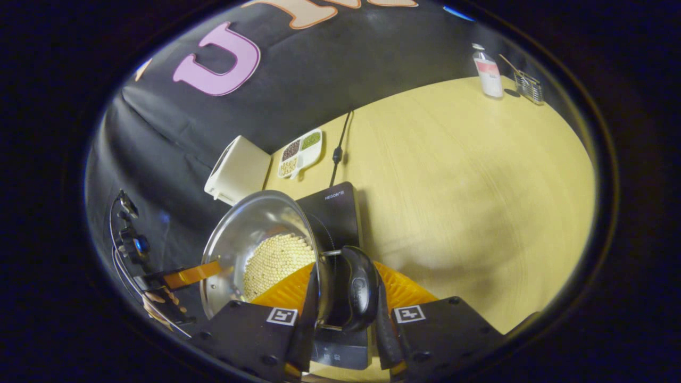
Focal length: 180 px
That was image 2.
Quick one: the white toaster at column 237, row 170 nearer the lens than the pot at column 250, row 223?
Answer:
no
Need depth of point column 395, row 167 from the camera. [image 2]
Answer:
about 282 mm
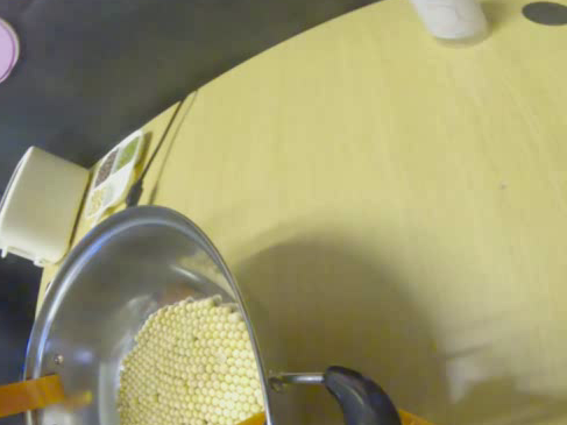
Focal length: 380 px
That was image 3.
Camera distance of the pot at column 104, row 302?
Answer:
about 256 mm
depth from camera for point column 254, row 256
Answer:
about 313 mm
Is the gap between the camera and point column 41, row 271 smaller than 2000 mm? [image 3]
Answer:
yes
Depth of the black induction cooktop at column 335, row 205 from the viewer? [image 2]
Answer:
about 240 mm
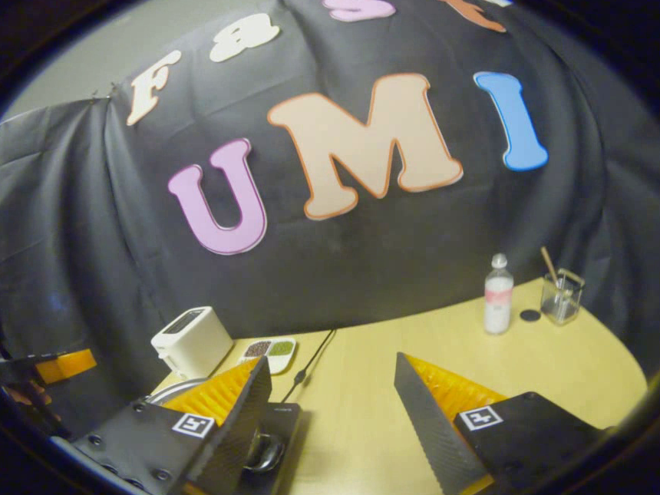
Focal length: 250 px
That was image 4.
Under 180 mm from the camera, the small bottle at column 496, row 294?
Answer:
no
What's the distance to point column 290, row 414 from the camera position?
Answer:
about 301 mm
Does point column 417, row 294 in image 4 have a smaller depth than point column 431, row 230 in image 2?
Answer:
no
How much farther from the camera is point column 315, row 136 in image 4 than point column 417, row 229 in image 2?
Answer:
262 mm
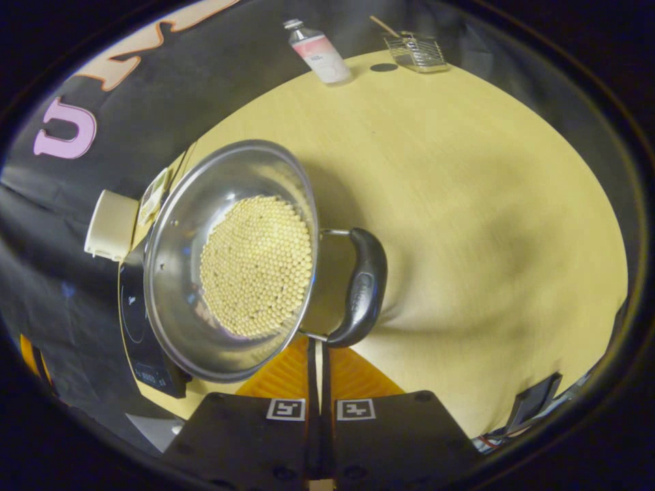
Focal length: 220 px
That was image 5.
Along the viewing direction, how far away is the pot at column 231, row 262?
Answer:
about 243 mm
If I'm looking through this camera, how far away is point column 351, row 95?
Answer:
about 262 mm
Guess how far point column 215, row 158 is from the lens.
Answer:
about 215 mm
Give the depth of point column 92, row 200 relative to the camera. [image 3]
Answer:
about 607 mm
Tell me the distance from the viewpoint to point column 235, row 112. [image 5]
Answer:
about 404 mm
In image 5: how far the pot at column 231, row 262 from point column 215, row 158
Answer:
about 145 mm
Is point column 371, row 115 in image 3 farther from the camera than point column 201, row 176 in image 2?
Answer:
no
